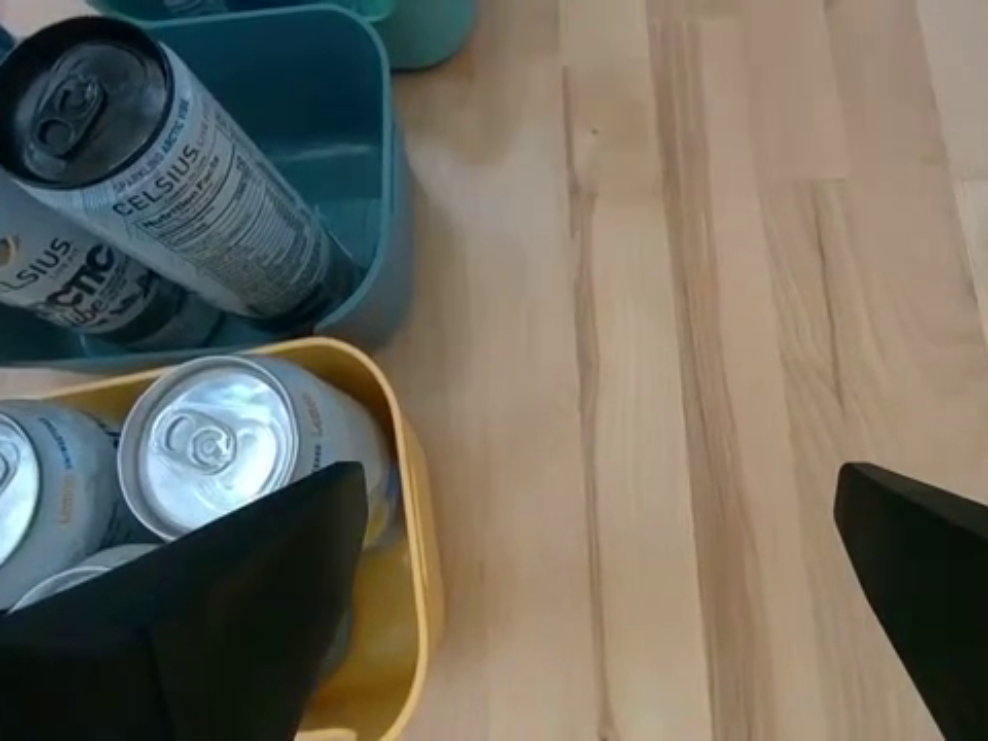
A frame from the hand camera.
Q1. Which is it for the dark teal tray at (299,89) to reach the blue-and-silver soda can at (118,140): farther from the camera, or closer to it?
A1. Closer

Q2. quick one: does the yellow tray at (365,702) move right or left to get to the blue-and-silver soda can at (118,140)?
A2. Left

Q3. Quick check: is the blue-and-silver soda can at (118,140) too wide for fingers that open to 0.04 meters? (Y/N)
A3. Y

Q4. Tell me which way the dark teal tray at (299,89) should move sideways to be centred in the frame.
A4. Right

Q5. The blue-and-silver soda can at (118,140) is where the yellow tray at (365,702) needs to go. Does it have to move closer to the camera or farther from the camera?
A5. Closer

Q6. Image question: is the yellow tray at (365,702) up or down from the blue-and-silver soda can at (118,140)?
A6. Down

Q7. Judging by the image, which way, down or up, should the yellow tray at (365,702) go to reach the dark teal tray at (299,89)?
A7. Up

